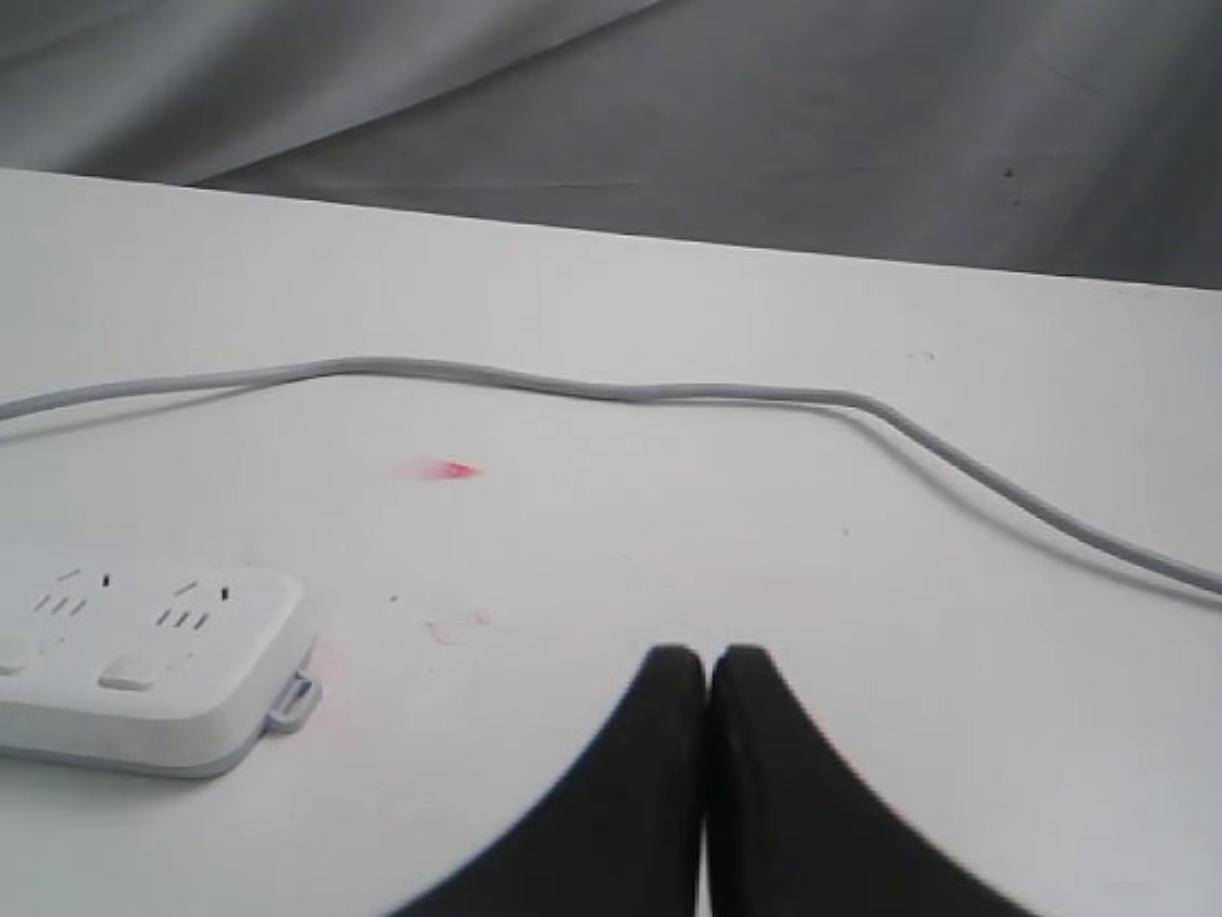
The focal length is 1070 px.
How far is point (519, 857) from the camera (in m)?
0.074
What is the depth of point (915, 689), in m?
0.375
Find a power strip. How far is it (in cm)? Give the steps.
Location: (144, 665)
Endpoints: (143, 772), (165, 560)
Span in the image = √((165 − 143)² + (772 − 560)²) = 213 px
Actual span ≈ 7.2 cm
Distance from the camera = focal length × actual span ÷ span in the image = 1070 × 7.2 ÷ 213 = 36.2 cm
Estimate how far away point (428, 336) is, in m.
0.586
